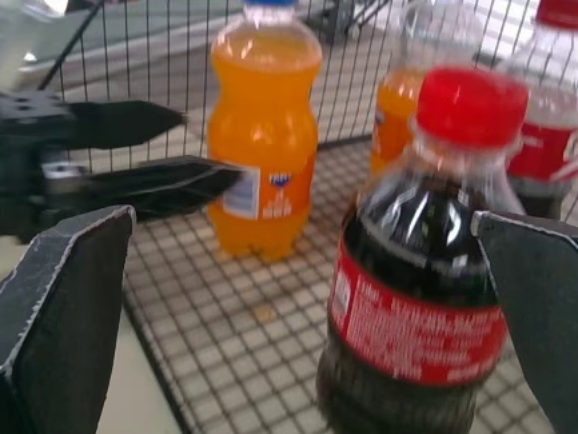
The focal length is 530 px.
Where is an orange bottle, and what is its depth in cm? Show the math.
Position in the image: (266, 58)
Endpoints: (214, 111), (313, 115)
Size in pixels = sqrt((313 - 214)^2 + (115 - 111)^2) = 99 px
Actual size ≈ 5.4 cm
Depth = focal length * actual size / size in pixels = 530 * 5.4 / 99 = 28.9 cm
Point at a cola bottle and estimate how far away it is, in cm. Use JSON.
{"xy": [414, 318], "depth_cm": 16.7}
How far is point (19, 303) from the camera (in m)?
0.063
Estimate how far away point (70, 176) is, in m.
0.217
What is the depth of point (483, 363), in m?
0.182
